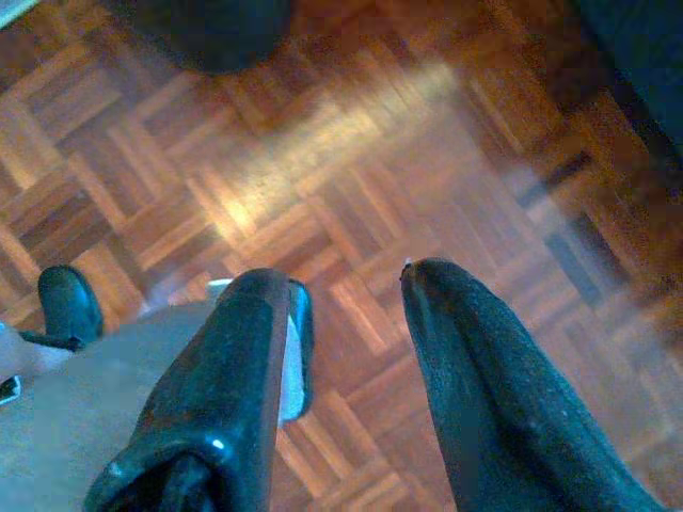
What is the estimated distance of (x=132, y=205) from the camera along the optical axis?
638 millimetres

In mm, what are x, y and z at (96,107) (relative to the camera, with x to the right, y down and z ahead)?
(-366, -222, 636)

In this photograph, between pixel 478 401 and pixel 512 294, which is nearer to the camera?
pixel 478 401

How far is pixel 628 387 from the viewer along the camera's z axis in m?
0.633

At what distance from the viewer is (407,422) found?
631 millimetres

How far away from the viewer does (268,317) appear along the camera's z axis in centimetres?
7.4

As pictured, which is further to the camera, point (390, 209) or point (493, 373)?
point (390, 209)

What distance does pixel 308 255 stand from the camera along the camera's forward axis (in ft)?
2.072

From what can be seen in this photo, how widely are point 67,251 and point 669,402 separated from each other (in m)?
0.932

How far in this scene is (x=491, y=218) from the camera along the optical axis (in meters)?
0.622

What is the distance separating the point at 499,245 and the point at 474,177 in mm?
107

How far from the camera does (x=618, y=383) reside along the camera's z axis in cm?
63.4

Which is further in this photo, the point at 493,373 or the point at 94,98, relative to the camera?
the point at 94,98

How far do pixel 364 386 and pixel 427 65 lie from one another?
0.477 m

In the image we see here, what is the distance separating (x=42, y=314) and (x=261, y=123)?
1.482ft

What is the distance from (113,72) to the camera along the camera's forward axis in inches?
24.41

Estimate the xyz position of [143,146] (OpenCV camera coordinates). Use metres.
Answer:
(-0.297, -0.163, 0.640)

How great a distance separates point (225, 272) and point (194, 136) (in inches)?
8.22

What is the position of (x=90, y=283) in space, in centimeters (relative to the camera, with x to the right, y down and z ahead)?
(-38.6, 4.4, 65.6)

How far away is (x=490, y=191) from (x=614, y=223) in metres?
0.186

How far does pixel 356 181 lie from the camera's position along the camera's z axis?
622mm
